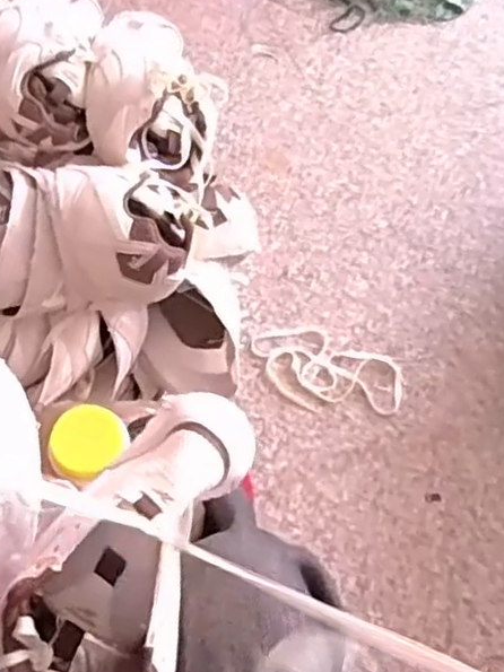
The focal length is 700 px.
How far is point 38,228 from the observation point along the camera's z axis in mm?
610

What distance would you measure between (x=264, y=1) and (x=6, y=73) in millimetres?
988

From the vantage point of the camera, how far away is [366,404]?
0.995 metres

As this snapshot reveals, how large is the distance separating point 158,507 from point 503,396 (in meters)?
0.722

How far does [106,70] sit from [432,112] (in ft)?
2.693

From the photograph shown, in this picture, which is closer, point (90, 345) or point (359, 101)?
point (90, 345)

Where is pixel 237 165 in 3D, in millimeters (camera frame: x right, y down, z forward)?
(-25, -305, 1227)

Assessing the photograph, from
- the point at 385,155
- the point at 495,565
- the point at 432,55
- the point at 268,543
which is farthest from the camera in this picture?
the point at 432,55

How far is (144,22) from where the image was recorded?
0.722m

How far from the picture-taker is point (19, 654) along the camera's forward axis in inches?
16.18

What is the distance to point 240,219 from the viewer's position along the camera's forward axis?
75.0 cm

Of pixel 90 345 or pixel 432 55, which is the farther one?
pixel 432 55

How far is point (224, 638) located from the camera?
41.4 cm

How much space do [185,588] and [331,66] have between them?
46.68 inches

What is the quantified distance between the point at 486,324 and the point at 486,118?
463 millimetres

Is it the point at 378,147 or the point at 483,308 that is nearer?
the point at 483,308

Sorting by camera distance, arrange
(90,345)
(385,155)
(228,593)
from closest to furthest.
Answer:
(228,593) → (90,345) → (385,155)

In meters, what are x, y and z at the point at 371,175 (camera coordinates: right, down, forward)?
(0.210, -0.284, 1.228)

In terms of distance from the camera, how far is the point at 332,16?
1456 mm

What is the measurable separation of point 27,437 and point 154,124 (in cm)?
34.1

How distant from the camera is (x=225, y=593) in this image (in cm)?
42.4

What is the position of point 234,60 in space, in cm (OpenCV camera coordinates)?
(-3.5, -55.4, 136.9)

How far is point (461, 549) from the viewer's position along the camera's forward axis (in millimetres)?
902
